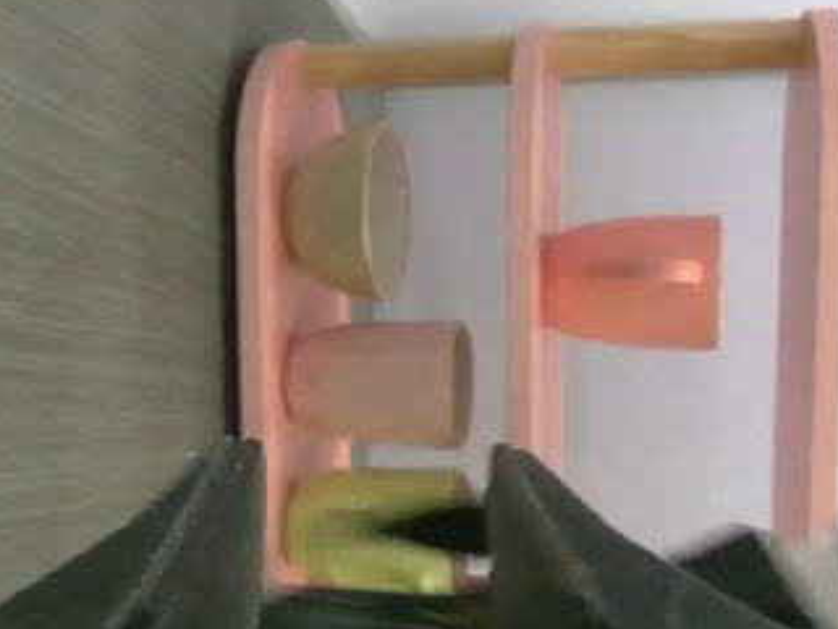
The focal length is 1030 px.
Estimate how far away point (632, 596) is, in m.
0.086
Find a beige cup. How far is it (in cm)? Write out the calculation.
Position in the image: (349, 187)
Opposite edges: (346, 132), (346, 292)
Apparent size = 292 - 132 = 160 px
Real size ~ 9.9 cm
Distance = focal length * real size / apparent size = 1030 * 9.9 / 160 = 63.7 cm
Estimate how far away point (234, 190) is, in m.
0.653
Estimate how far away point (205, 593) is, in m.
0.097
